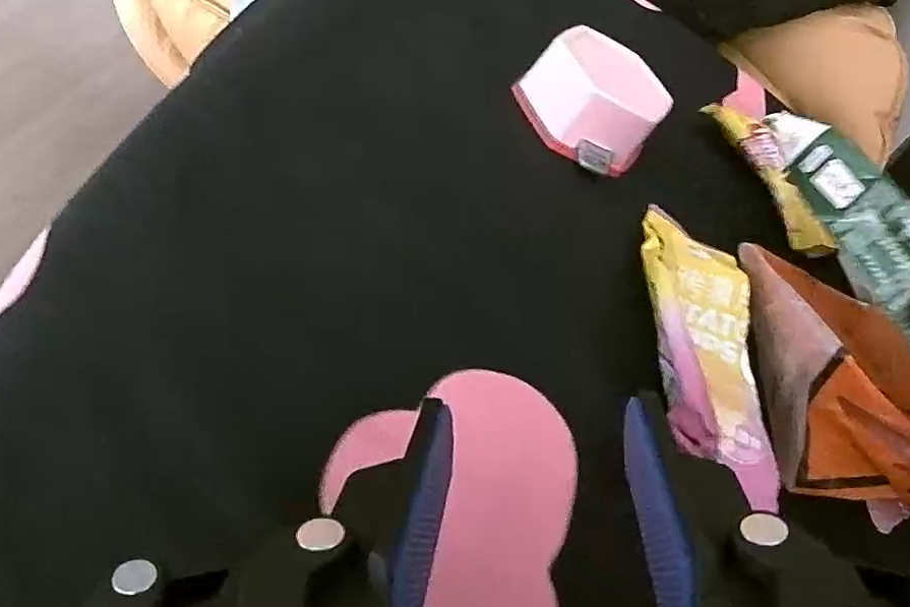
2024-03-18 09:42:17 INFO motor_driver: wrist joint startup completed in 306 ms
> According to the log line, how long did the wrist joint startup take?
306 ms
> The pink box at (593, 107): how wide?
~2.3 inches
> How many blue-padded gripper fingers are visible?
Two fingers
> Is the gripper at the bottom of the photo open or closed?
The gripper is open, with a gap between its two fingers.
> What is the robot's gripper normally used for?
It is used for grasping and picking up objects.
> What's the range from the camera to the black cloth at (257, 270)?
~6.1 inches
